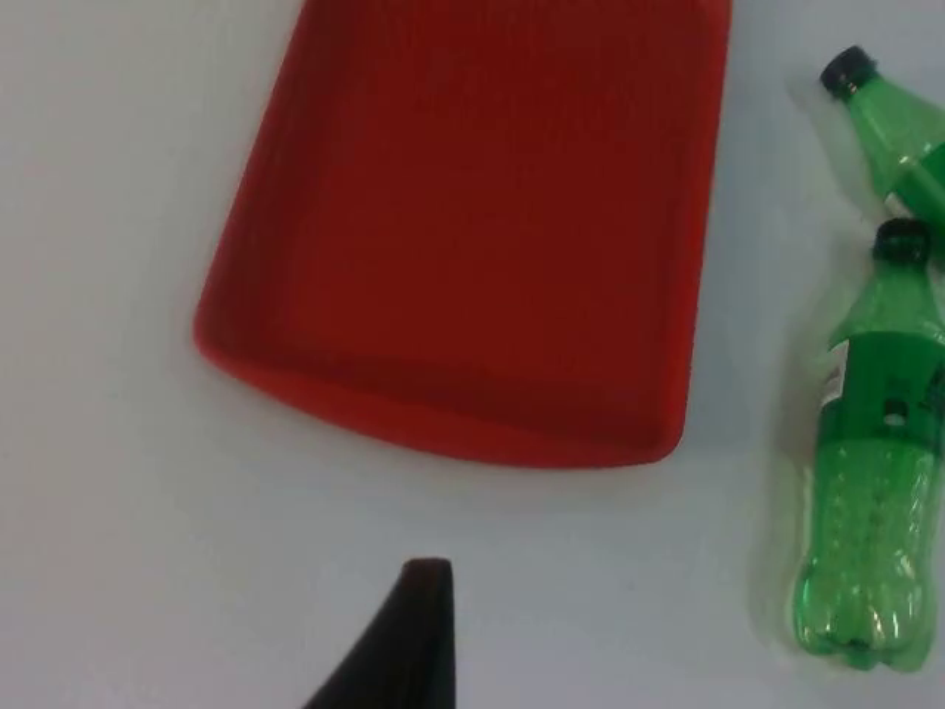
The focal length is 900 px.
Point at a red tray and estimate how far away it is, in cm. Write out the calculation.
Pixel: (458, 265)
Opposite edges: (240, 189), (701, 241)
Size in pixels = √((701 − 240)² + (241 − 189)²) = 464 px
Real size ≈ 25.8 cm
Depth = focal length × real size / size in pixels = 900 × 25.8 / 464 = 50.0 cm
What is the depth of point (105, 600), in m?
0.41
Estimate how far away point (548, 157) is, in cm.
53.5
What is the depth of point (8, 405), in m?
0.43
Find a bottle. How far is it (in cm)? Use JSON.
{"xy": [864, 594], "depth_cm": 42.0}
